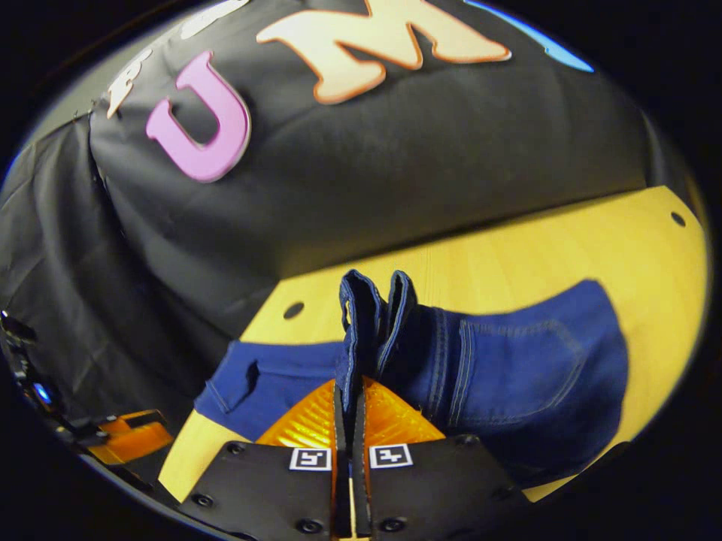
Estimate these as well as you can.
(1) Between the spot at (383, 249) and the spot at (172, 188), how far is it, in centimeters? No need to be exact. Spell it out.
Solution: fifty-one centimetres
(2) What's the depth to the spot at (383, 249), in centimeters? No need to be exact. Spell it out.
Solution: fifty-one centimetres
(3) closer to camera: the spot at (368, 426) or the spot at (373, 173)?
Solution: the spot at (368, 426)
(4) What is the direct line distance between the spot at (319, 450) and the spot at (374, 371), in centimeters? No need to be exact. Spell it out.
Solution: eight centimetres
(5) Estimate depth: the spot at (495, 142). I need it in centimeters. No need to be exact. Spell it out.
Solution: thirty-two centimetres
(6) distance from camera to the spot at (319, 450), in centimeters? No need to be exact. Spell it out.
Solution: six centimetres
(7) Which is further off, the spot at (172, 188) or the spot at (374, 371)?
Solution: the spot at (172, 188)
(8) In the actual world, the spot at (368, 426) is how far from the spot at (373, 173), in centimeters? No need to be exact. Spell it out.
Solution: forty-one centimetres
